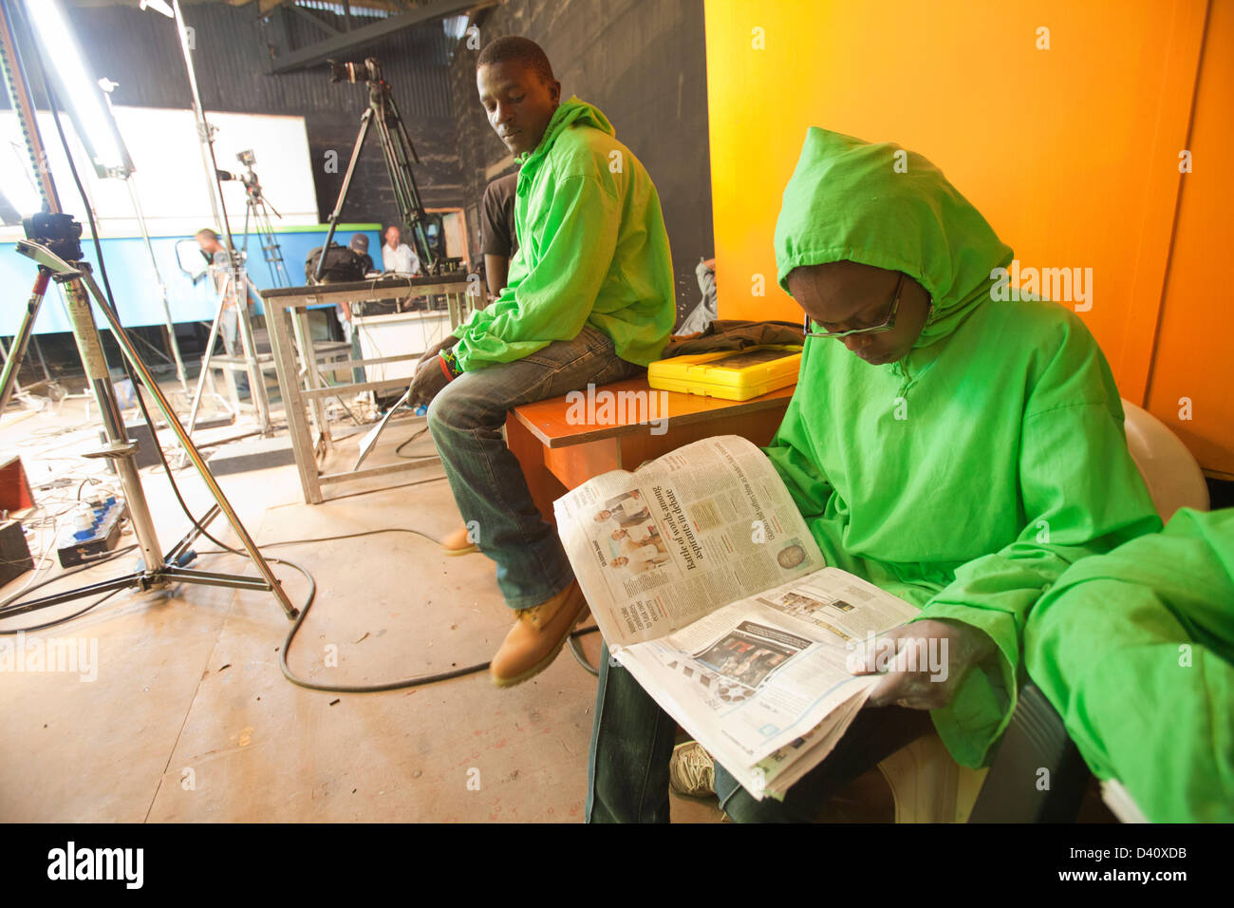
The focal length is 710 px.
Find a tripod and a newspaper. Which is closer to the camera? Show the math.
Tripod: pixel (393, 160), depth ≈ 291.9 cm
Newspaper: pixel (726, 607), depth ≈ 98.2 cm
Depths: 98.2 < 291.9
Answer: newspaper
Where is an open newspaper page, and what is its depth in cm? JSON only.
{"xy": [770, 673], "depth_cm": 81.0}
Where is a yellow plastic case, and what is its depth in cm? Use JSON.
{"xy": [728, 372], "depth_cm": 135.3}
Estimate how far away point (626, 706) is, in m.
0.930
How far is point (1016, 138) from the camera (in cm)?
120.2
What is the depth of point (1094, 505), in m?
0.759
